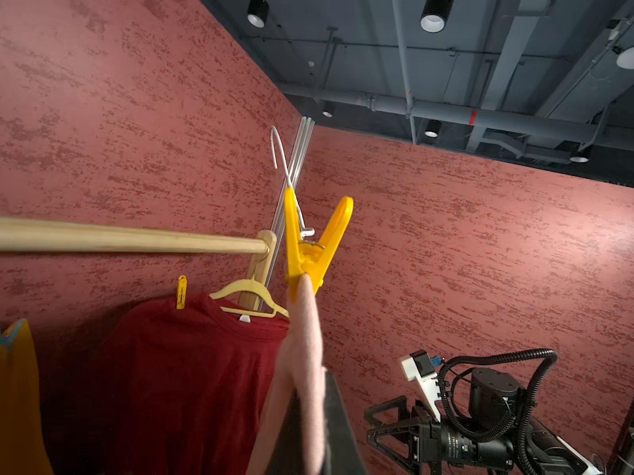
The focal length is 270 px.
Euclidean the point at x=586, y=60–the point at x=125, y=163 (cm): 356.4
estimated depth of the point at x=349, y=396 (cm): 86.0
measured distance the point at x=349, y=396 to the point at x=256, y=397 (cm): 39.2
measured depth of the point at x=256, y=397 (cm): 58.5
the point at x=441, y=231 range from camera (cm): 77.5
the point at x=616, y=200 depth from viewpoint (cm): 63.9
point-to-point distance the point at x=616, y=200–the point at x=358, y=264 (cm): 64.1
